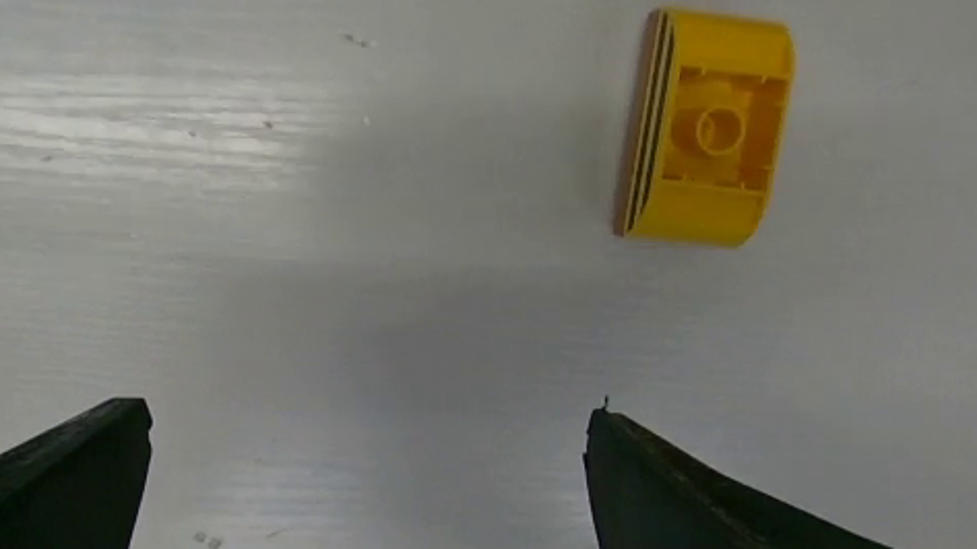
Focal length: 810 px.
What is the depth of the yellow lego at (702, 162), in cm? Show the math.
True size ≈ 5.8 cm
Opposite edges: (689, 241), (726, 17)
Size in pixels = √((726 - 689)² + (241 - 17)²) = 227 px
Distance = focal length × true size / size in pixels = 810 × 5.8 / 227 = 20.7 cm
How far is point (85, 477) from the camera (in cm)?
12.2
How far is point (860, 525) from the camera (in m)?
0.270
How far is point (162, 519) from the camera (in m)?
0.257
